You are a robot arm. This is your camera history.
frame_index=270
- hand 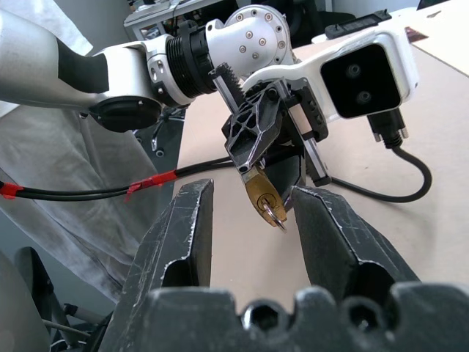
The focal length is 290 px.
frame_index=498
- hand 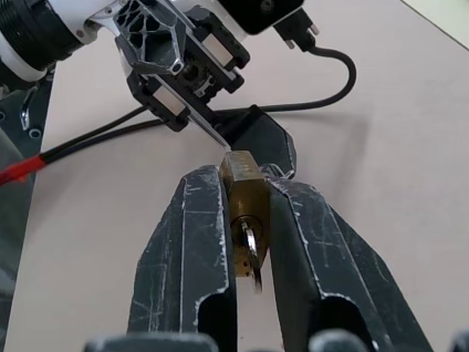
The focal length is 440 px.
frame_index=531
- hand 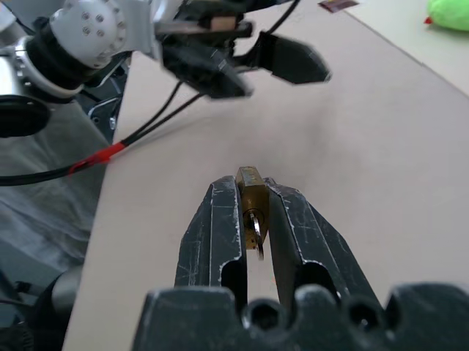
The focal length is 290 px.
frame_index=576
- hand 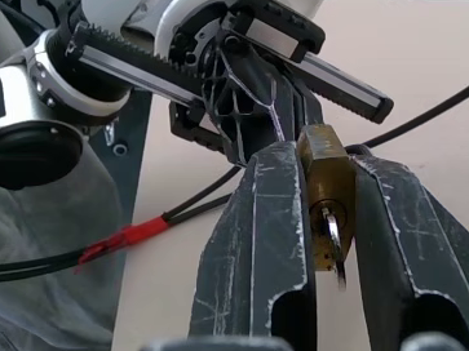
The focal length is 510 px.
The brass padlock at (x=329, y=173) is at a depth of 3.6 inches.
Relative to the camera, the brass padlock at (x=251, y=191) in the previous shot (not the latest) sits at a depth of 3.5 inches.
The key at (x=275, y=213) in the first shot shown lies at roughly 4.5 inches from the camera.
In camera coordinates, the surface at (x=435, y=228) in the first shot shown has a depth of 8.9 inches.
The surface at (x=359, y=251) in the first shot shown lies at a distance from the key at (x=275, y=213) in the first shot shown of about 2.0 inches.
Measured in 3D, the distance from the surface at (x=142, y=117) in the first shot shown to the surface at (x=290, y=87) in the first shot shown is 6.3 inches.
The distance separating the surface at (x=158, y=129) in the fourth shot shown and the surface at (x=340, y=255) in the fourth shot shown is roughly 16.7 inches.
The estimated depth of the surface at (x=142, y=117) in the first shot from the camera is 11.1 inches.
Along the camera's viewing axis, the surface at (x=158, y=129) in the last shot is 19.8 inches out.
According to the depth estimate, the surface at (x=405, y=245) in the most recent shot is 2.6 inches from the camera.
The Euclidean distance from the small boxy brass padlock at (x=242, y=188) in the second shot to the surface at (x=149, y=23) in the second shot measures 6.2 inches.
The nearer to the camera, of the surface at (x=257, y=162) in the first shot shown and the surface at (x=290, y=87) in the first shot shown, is the surface at (x=257, y=162) in the first shot shown.
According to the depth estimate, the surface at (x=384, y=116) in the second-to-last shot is 11.4 inches from the camera.
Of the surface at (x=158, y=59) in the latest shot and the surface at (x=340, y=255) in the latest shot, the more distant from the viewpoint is the surface at (x=158, y=59) in the latest shot.
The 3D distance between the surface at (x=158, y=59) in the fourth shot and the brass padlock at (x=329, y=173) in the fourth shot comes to 4.3 inches.
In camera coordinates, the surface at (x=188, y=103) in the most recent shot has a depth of 7.4 inches.
